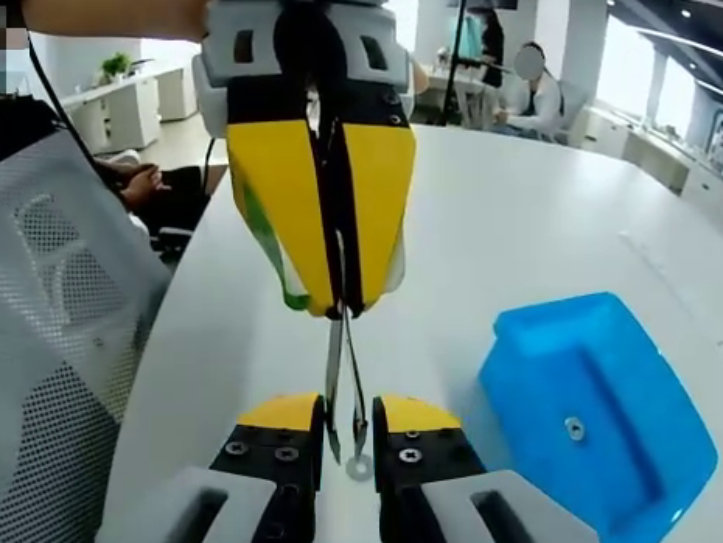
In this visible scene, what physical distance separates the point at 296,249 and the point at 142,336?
23.3 centimetres

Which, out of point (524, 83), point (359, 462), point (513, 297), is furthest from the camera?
point (524, 83)

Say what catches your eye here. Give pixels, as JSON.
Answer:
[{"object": "tweezers", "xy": [336, 364]}]

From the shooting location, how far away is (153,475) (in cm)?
13.0

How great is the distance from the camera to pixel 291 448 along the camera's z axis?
0.074 metres

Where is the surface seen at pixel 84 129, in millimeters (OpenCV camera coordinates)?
(-2719, -1327, 2133)

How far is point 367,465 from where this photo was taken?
0.514 ft

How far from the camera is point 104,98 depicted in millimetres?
2133

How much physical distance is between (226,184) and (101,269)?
0.235 meters

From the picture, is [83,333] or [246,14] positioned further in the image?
[83,333]

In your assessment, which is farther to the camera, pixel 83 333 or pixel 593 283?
pixel 593 283

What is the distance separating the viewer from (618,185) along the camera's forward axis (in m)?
0.569

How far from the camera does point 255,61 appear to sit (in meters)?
0.086

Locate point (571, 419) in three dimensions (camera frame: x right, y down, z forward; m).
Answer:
(0.138, 0.100, 0.168)

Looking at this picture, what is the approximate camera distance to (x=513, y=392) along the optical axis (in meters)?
0.164

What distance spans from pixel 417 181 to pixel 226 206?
0.258 m

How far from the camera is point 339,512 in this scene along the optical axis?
0.134 m

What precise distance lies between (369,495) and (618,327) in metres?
0.208
